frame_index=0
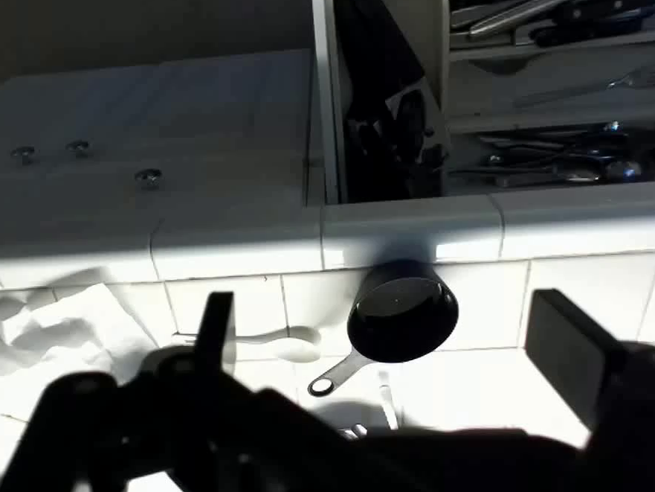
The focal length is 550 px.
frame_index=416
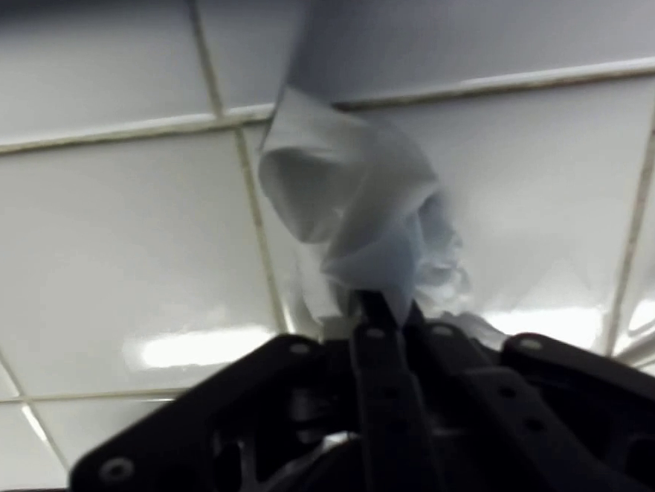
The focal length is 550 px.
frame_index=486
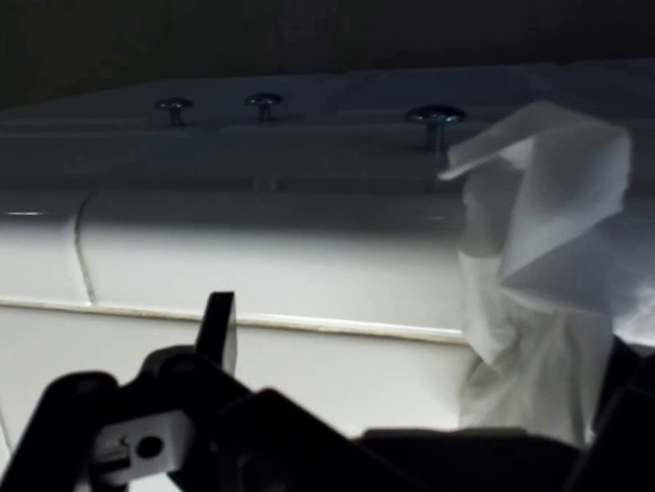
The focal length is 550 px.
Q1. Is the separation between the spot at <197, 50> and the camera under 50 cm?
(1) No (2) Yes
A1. 1

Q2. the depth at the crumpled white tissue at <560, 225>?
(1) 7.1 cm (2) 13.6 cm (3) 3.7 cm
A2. 2

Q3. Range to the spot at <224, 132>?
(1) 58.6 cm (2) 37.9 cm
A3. 2

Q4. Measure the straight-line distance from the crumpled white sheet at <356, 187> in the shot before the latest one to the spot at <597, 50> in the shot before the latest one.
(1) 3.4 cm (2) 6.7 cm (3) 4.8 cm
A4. 2

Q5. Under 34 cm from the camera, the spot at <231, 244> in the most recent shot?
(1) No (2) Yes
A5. 2

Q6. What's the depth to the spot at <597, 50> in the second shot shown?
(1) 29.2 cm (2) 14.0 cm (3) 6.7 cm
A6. 2

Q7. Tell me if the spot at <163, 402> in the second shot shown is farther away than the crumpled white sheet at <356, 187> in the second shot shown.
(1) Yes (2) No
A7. 1

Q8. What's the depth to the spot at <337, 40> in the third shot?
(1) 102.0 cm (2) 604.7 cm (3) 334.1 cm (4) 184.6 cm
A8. 1

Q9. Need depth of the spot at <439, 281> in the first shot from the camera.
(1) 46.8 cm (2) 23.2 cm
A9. 1

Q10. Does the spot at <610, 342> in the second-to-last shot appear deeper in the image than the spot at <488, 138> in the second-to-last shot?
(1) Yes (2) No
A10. 1

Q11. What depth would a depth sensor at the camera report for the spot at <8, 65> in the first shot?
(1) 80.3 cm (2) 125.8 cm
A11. 2

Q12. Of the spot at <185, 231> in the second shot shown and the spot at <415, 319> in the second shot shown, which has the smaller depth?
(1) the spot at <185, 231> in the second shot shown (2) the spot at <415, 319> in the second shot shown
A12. 2

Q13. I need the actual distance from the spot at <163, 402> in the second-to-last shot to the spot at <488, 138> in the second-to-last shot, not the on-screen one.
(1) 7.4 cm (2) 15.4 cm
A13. 2

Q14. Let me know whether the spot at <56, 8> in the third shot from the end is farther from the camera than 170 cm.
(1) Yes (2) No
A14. 2

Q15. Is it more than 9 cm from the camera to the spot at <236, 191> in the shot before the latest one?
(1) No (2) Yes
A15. 2

